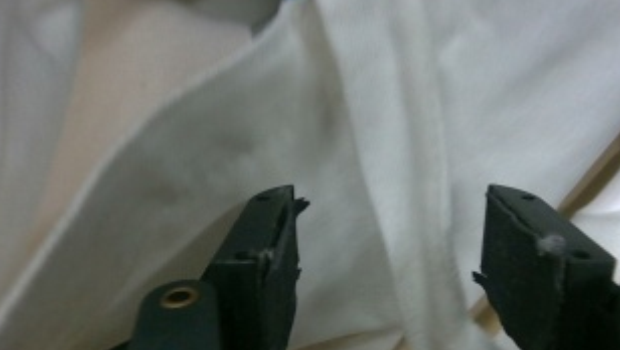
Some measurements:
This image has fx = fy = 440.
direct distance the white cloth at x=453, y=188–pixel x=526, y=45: 4.1 cm
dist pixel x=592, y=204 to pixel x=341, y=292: 11.3 cm
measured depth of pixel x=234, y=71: 8.8 cm
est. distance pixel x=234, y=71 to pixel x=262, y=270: 4.1 cm
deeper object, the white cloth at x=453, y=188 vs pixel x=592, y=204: pixel x=592, y=204
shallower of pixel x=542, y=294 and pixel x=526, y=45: pixel x=542, y=294
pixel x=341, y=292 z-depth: 11.3 cm
